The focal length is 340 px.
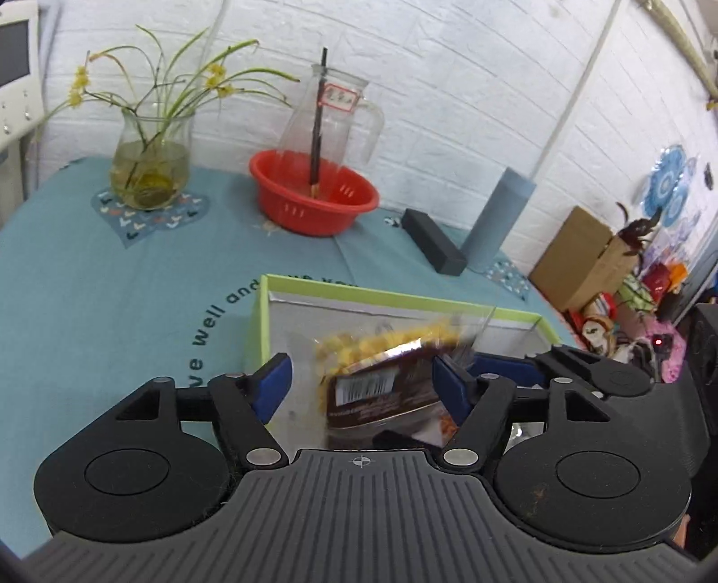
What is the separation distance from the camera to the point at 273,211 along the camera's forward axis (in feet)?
1.35

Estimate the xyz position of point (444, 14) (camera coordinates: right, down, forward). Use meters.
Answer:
(0.125, -0.431, 0.400)

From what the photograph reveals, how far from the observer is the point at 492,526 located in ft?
0.14

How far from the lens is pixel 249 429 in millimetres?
68

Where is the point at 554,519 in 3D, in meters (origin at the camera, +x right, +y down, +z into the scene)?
(0.032, 0.041, 0.040)

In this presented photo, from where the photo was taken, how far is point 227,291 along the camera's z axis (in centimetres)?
30.5

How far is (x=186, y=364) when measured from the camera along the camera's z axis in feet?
0.75

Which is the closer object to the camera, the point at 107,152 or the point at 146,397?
the point at 146,397

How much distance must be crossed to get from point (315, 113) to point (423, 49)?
0.740 feet

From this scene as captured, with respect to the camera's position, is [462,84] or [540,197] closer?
[462,84]

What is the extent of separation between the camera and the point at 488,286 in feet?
1.77

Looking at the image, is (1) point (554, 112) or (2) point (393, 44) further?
(1) point (554, 112)

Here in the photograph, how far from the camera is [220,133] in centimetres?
45.0

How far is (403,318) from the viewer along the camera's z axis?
0.862 ft

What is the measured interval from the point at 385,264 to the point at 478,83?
1.233ft

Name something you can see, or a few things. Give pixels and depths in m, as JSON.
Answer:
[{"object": "green box", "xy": [264, 314], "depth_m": 0.182}, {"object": "snack packet", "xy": [380, 390], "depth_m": 0.142}]

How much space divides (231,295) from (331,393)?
0.682 feet

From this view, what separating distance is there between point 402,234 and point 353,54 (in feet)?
1.01
